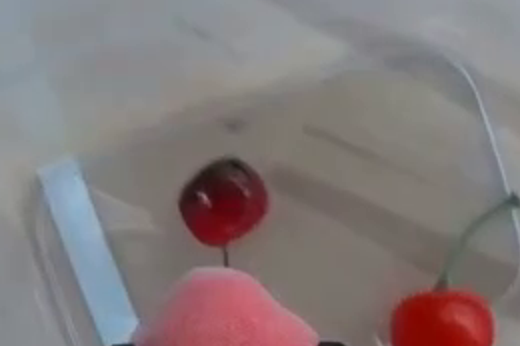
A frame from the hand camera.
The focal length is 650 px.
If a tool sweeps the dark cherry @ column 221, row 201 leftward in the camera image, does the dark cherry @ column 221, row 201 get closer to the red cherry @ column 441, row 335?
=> No.
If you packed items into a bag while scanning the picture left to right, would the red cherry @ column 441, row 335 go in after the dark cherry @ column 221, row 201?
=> Yes.
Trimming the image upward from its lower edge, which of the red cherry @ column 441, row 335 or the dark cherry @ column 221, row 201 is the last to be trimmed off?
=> The dark cherry.
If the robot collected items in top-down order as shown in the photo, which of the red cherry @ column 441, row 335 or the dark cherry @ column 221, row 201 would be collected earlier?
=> The dark cherry.
